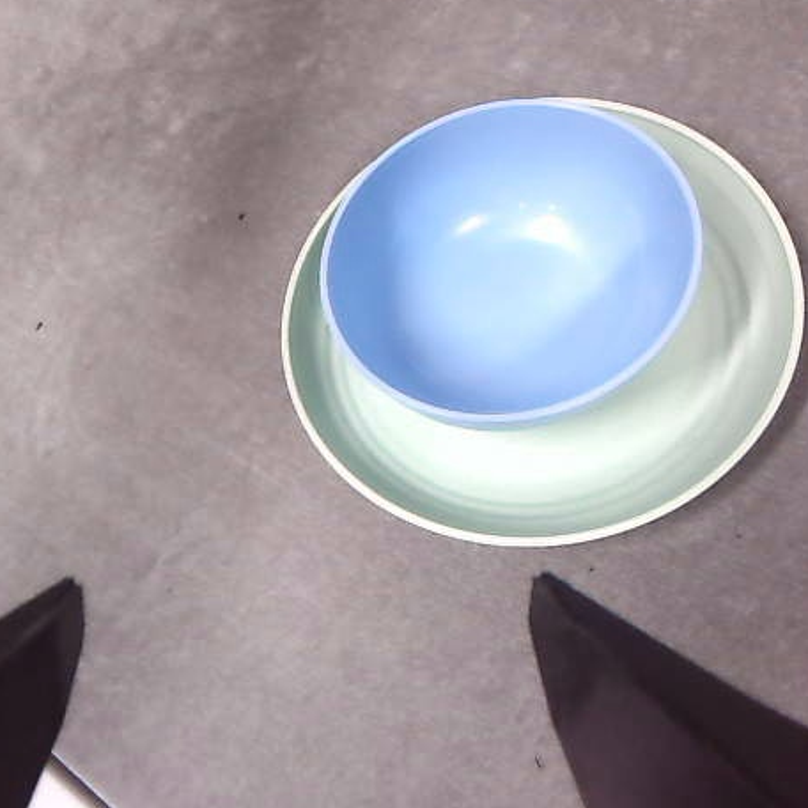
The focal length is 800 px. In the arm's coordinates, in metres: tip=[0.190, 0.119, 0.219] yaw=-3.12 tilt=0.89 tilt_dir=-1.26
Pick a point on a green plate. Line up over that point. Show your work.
Green plate: at (594, 473)
Where the gripper would land: (486, 725)
Error right in the image ≈ 0.051 m
Error up in the image ≈ 0.089 m
Image right, in the arm's axes = (cos(yaw), sin(yaw)) = (cos(-3.12), sin(-3.12)) = (-1.000, -0.022)
Image up, in the arm's axes = (-sin(yaw), cos(yaw)) = (0.022, -1.000)
Move = error right × image right + error up × image up = 0.051 × (-1.000, -0.022) + 0.089 × (0.022, -1.000) = (-0.049, -0.090) m
Goal = tip + move = (0.190, 0.119) + (-0.049, -0.090) = (0.141, 0.029) m
Length of the move = √((-0.049)² + (-0.090)²) = 0.102 m
Lined up to begin with (within 0.02 m)? 0.102 ≥ 0.02, so no
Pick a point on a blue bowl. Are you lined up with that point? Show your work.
Blue bowl: at (511, 263)
Where the gripper would land: (486, 725)
Error right in the image ≈ 0.030 m
Error up in the image ≈ 0.192 m
Image right, in the arm's axes = (cos(yaw), sin(yaw)) = (cos(-3.12), sin(-3.12)) = (-1.000, -0.022)
Image up, in the arm's axes = (-sin(yaw), cos(yaw)) = (0.022, -1.000)
Move = error right × image right + error up × image up = 0.030 × (-1.000, -0.022) + 0.192 × (0.022, -1.000) = (-0.026, -0.193) m
Goal = tip + move = (0.190, 0.119) + (-0.026, -0.193) = (0.164, -0.074) m
Length of the move = √((-0.026)² + (-0.193)²) = 0.195 m
Lined up (within 0.02 m)? 0.195 ≥ 0.02, so no
